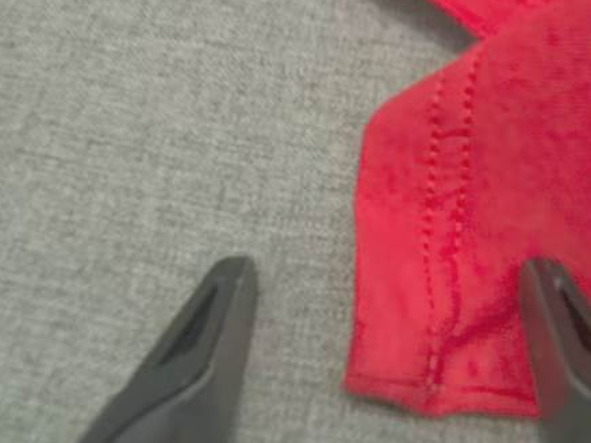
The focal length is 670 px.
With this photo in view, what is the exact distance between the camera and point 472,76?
9.8 cm

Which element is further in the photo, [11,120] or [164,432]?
[11,120]

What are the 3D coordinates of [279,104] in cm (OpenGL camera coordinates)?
(-0.2, 2.0, -11.4)

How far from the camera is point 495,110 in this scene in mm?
96

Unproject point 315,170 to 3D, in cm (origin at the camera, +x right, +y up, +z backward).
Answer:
(0.4, 0.8, -10.7)

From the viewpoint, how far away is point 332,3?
0.126m

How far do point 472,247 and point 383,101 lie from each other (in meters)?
0.032

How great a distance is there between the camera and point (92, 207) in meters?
0.105

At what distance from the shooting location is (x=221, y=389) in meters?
0.083

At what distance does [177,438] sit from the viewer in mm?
76

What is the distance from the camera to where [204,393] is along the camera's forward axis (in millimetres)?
80

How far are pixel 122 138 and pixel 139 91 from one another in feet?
0.033

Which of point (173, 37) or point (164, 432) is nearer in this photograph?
point (164, 432)

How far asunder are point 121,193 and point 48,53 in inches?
1.33

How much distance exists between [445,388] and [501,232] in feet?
0.083

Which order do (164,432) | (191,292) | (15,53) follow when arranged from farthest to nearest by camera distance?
(15,53) > (191,292) > (164,432)

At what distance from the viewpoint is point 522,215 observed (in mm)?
96

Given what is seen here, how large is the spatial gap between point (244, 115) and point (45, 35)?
41mm

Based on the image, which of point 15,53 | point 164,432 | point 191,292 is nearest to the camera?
point 164,432

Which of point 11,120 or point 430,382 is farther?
point 11,120

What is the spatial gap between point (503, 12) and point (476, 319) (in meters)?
0.058

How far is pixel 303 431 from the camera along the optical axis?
88mm

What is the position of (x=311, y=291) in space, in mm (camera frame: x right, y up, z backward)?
(3, -10, -97)
